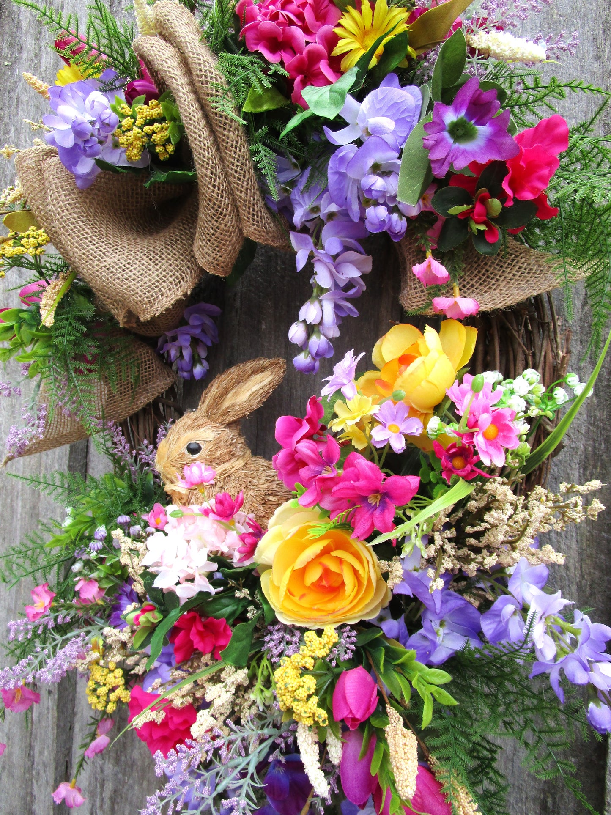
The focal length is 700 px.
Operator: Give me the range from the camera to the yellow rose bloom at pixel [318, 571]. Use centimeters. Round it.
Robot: The camera is 49 cm from the yellow rose bloom at pixel [318, 571].
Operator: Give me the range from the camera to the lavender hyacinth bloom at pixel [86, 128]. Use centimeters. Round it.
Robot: The camera is 56 cm from the lavender hyacinth bloom at pixel [86, 128].
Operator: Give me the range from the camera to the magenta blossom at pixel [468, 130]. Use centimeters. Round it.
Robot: The camera is 48 cm from the magenta blossom at pixel [468, 130].
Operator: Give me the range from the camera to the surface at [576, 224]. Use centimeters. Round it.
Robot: The camera is 50 cm from the surface at [576, 224].
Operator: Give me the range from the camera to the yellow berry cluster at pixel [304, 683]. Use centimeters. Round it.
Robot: The camera is 45 cm from the yellow berry cluster at pixel [304, 683].
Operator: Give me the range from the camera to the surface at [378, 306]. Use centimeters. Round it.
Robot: The camera is 65 cm from the surface at [378, 306].
